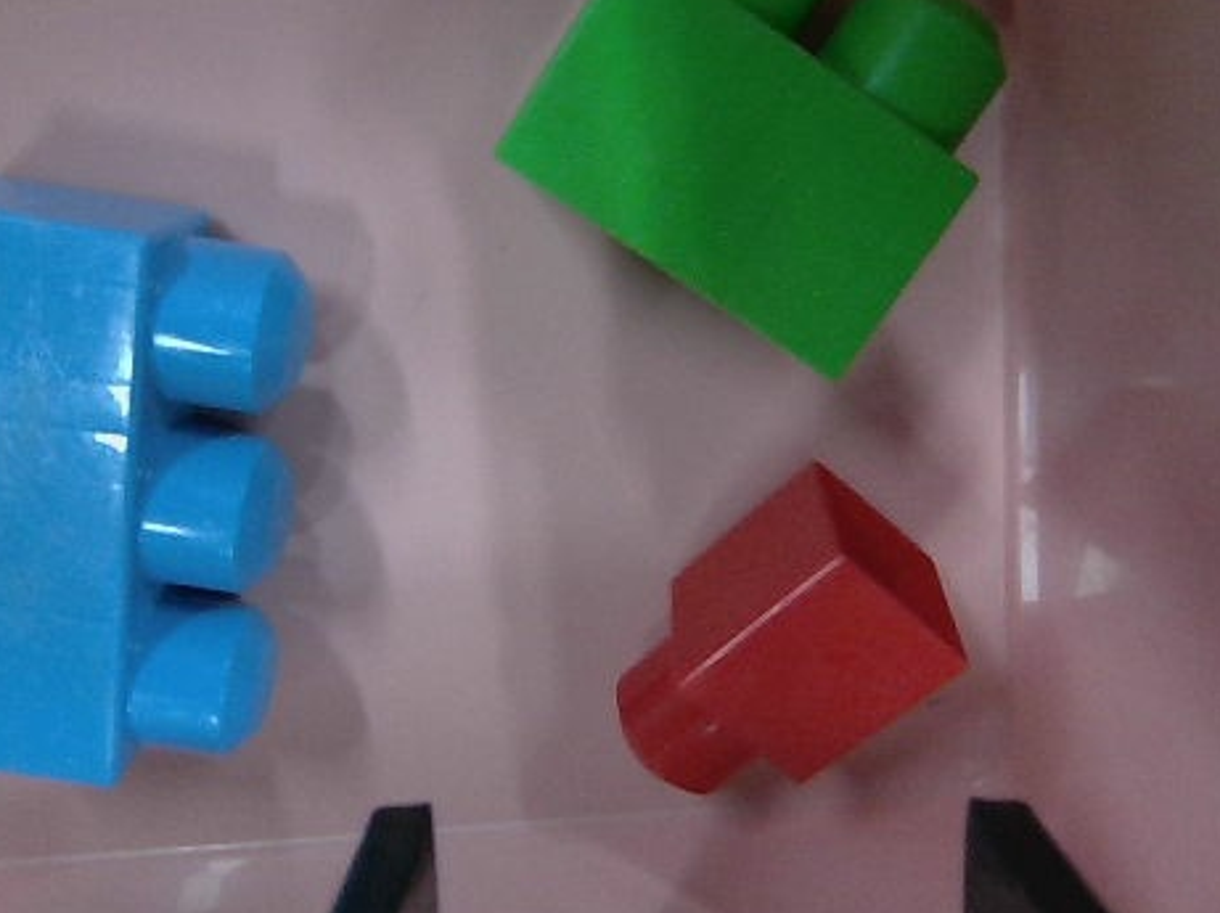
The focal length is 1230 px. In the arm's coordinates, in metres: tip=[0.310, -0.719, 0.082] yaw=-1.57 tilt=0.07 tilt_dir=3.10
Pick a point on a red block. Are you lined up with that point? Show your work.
Red block: at (816, 628)
Going straight down, the gripper lands at: (677, 707)
Gap right in the picture ≈ 0.022 m
Gap up in the picture ≈ 0.016 m
Picture right, in the arm's axes = (cos(yaw), sin(yaw)) = (cos(-1.57), sin(-1.57)) = (0.001, -1.000)
Picture up, in the arm's axes = (-sin(yaw), cos(yaw)) = (1.000, 0.001)
Move = gap right × picture right + gap up × picture up = 0.022 × (0.001, -1.000) + 0.016 × (1.000, 0.001) = (0.016, -0.022) m
New position = tip + move = (0.310, -0.719) + (0.016, -0.022) = (0.326, -0.741) m
Length of the move = √(0.016² + (-0.022)²) = 0.027 m
Lined up (within 0.02 m)? 0.027 ≥ 0.02, so no
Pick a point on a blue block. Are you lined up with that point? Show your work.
Blue block: at (86, 522)
Going straight down, the gripper lands at: (677, 707)
Gap right in the picture ≈ -0.093 m
Gap up in the picture ≈ 0.036 m
Picture right, in the arm's axes = (cos(yaw), sin(yaw)) = (cos(-1.57), sin(-1.57)) = (0.001, -1.000)
Picture up, in the arm's axes = (-sin(yaw), cos(yaw)) = (1.000, 0.001)
Move = gap right × picture right + gap up × picture up = -0.093 × (0.001, -1.000) + 0.036 × (1.000, 0.001) = (0.036, 0.093) m
New position = tip + move = (0.310, -0.719) + (0.036, 0.093) = (0.346, -0.626) m
Length of the move = √(0.036² + 0.093²) = 0.100 m
Lined up (within 0.02 m)? 0.100 ≥ 0.02, so no
